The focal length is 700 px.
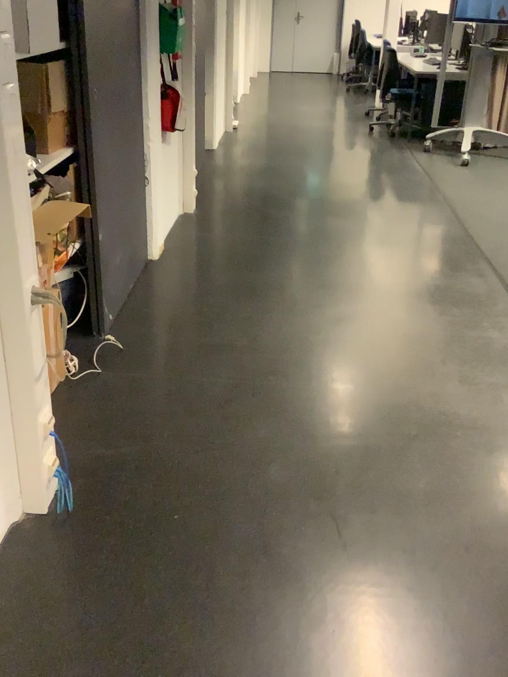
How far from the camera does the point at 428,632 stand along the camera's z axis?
1.80m

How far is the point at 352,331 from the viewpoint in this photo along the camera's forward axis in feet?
11.0

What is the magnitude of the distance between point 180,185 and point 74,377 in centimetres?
241

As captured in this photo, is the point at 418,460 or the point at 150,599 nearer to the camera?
the point at 150,599

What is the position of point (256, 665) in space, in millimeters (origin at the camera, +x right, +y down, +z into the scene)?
(5, 775, 1702)

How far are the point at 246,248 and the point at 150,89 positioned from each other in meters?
1.18

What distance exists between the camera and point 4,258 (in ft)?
5.85

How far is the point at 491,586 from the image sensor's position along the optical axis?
1.94 meters

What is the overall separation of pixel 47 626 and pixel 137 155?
2.13 metres

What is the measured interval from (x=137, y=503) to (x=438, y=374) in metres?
1.44

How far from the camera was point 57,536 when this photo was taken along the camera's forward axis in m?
2.05

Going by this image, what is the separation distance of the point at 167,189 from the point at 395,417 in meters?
2.28

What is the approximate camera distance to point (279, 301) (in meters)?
3.64

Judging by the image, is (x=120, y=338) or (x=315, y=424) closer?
(x=315, y=424)

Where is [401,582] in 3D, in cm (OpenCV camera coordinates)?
(40, 66, 194)

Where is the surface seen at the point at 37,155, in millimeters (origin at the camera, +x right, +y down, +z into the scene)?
(-801, -675, 2567)

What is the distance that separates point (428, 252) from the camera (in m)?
4.42

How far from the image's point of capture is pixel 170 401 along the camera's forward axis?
2.73 metres

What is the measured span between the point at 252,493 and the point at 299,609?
18.7 inches

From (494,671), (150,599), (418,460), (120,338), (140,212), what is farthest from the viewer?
(140,212)

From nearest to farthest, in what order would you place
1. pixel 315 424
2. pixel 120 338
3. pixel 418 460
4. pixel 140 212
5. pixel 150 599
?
pixel 150 599
pixel 418 460
pixel 315 424
pixel 120 338
pixel 140 212

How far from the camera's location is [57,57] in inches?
93.0

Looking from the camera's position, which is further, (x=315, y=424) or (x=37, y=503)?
(x=315, y=424)
